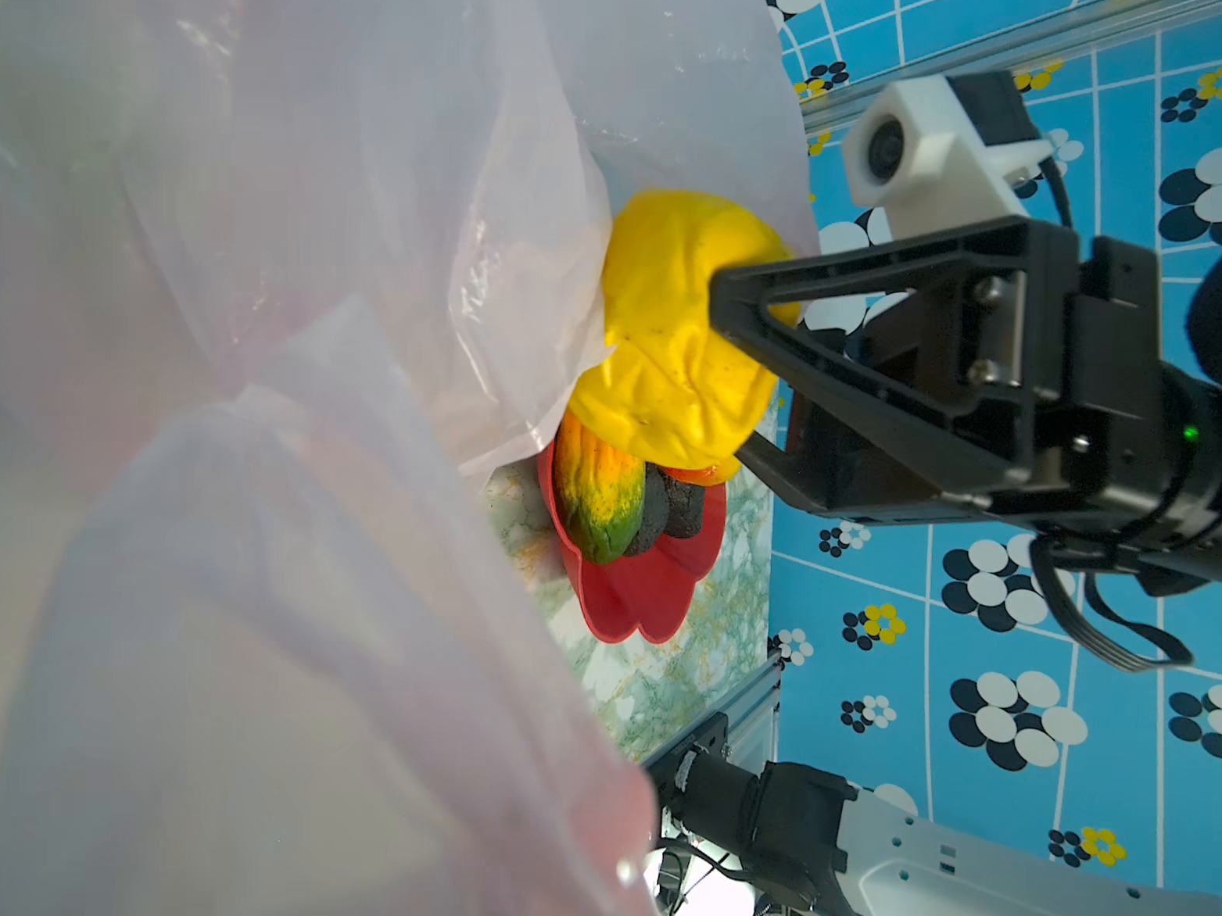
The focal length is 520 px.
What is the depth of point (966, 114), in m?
0.17
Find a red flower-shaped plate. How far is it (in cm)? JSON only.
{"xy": [633, 594], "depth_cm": 37.9}
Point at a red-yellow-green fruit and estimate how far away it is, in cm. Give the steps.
Position in the image: (597, 474)
Edges: (553, 485), (644, 495)
Span in the image = √((644 − 553)² + (495 − 485)²) = 92 px
Actual span ≈ 5.0 cm
Depth = focal length × actual span / span in the image = 520 × 5.0 / 92 = 28.3 cm
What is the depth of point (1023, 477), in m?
0.12
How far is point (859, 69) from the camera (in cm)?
71.4
